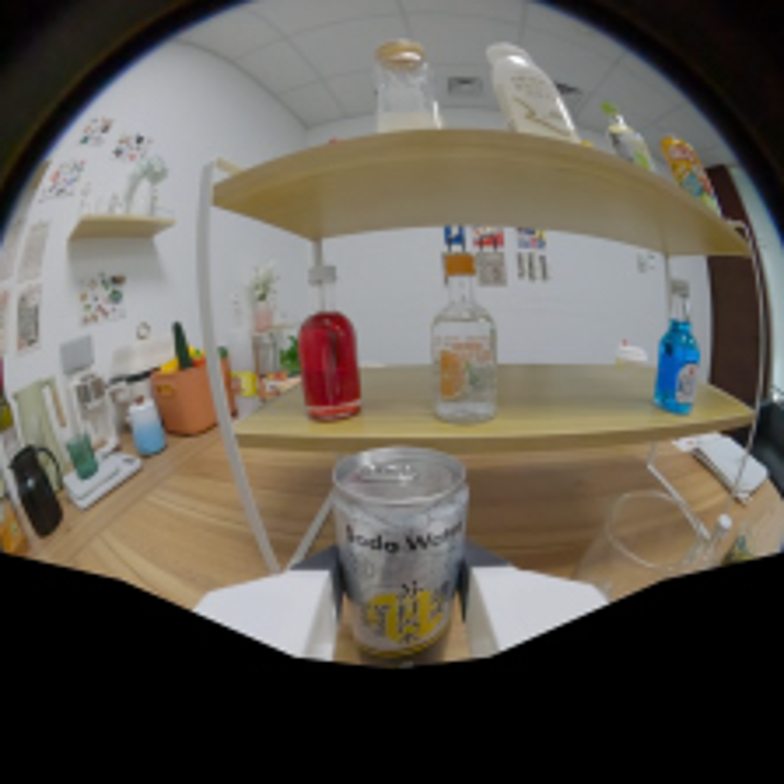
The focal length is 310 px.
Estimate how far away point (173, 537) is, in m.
0.269
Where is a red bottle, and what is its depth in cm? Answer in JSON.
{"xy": [327, 341], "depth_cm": 17.9}
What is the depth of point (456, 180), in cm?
16.8
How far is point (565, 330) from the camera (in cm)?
178.9
